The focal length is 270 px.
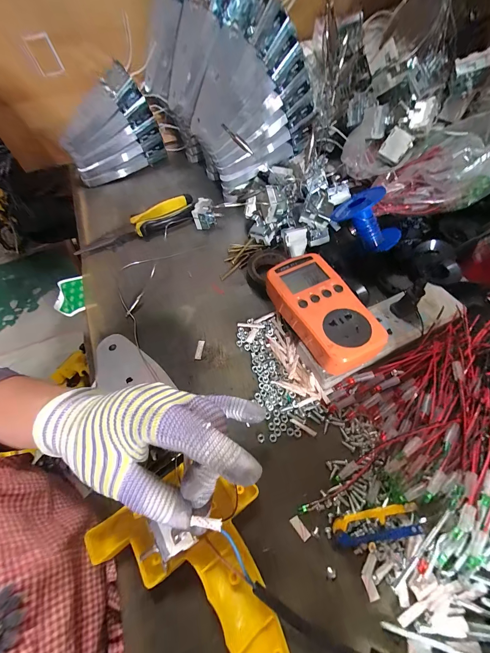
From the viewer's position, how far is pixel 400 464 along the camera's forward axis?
22.1cm

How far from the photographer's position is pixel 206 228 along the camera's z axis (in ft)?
1.370

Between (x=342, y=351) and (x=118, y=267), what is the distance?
0.314 metres

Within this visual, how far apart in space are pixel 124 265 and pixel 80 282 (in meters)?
0.062

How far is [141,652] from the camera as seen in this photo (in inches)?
7.37

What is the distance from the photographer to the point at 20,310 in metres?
1.274

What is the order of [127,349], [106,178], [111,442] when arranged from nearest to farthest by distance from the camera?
[111,442], [127,349], [106,178]

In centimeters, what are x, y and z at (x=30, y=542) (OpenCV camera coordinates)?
(-15.3, 15.4, 19.2)

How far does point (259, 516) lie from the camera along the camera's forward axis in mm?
227

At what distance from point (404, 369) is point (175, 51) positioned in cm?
48.7

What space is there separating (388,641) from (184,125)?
66.3 cm

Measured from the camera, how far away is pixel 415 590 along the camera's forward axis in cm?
19.7

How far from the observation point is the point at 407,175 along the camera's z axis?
345 mm

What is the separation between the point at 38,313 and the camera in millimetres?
1263

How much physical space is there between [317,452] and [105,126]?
1.781ft

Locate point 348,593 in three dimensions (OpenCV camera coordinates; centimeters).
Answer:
(7.7, 19.8, 20.0)

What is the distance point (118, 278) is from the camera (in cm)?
35.8

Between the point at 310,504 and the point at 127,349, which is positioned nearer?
the point at 310,504

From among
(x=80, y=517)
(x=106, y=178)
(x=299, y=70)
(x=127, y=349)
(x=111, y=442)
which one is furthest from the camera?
(x=106, y=178)

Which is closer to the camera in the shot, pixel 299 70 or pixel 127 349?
pixel 127 349

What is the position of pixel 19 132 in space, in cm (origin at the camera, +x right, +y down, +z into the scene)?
(-38.6, -33.3, 46.2)

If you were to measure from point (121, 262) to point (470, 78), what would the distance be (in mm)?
494

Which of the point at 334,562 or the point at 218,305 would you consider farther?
the point at 218,305
